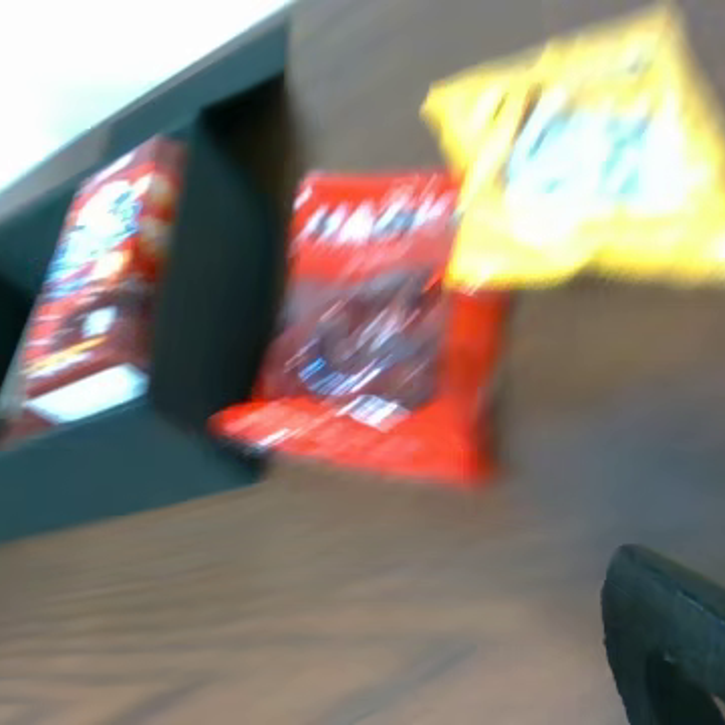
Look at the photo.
Query: Determine how far the end effector tips are from the yellow bag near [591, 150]. Round it.
Result: approx. 9 inches
